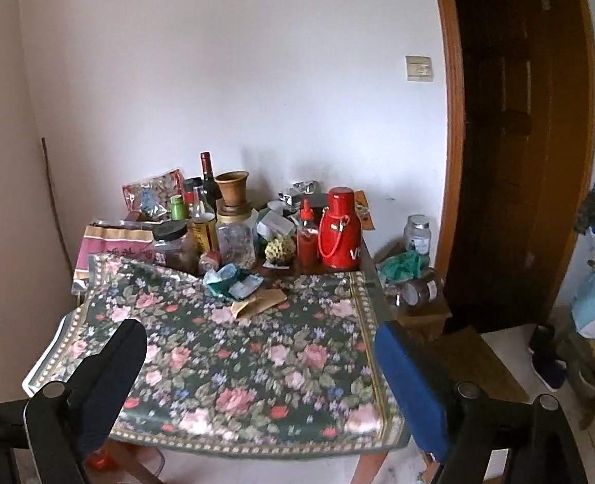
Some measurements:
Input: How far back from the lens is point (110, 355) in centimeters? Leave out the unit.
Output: 7.9
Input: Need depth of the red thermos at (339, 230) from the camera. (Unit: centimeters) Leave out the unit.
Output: 72.2
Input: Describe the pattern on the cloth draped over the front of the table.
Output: It has pink and red flowers with leaves on a dark green background.
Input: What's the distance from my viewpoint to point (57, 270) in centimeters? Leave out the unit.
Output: 101.8
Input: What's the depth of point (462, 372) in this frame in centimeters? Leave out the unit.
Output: 74.8
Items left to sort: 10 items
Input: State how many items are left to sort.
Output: There are 10 items left to sort.
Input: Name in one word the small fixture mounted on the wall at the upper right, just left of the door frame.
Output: Switch
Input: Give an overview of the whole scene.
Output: A cluttered table stands against a pale wall, with bottles, jars and packages crowded along its back edge. A doorway with a wooden frame is to the right, with shoes on the floor beside it. Two dark gripper arms reach in from the bottom corners.
